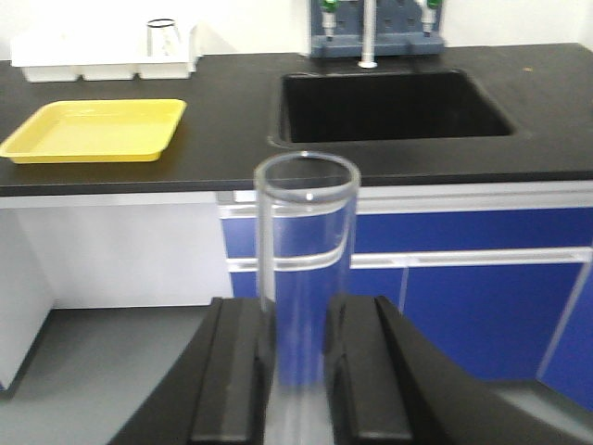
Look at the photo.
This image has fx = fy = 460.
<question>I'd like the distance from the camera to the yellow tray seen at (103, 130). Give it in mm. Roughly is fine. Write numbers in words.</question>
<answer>One thousand twenty-three millimetres</answer>
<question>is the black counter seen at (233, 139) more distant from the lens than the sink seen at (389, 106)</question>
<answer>No</answer>
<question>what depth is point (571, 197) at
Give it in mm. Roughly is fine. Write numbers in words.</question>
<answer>Nine hundred four millimetres</answer>
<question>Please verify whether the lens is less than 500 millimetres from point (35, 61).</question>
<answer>No</answer>
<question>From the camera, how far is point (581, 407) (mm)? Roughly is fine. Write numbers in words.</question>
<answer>One thousand two hundred fifty millimetres</answer>
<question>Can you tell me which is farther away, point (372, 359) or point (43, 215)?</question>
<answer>Point (43, 215)</answer>
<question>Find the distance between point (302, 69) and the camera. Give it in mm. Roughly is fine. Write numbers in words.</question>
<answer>One thousand three hundred fourteen millimetres</answer>
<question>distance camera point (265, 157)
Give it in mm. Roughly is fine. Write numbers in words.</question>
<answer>Eight hundred ninety-six millimetres</answer>
